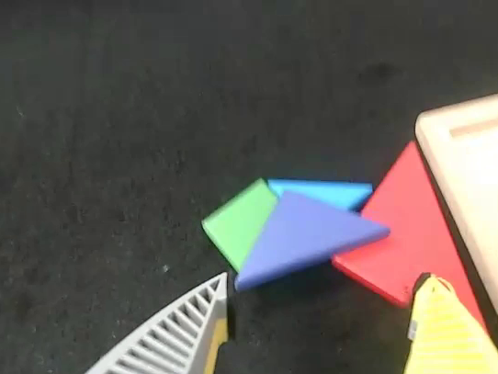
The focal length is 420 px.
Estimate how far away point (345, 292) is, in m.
0.173
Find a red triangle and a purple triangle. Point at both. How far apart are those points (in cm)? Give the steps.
Red triangle: pixel (413, 243), depth: about 17.2 cm
Purple triangle: pixel (303, 234), depth: about 16.9 cm
Offset in the image plane: about 4.6 cm
Depth offset = 17.2 - 16.9 = 0.3 cm
Distance = sqrt(offset in the image plane^2 + depth offset^2) = sqrt(4.6^2 + 0.3^2) = 4.6 cm
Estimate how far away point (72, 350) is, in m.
0.179
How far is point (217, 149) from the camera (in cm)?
21.7
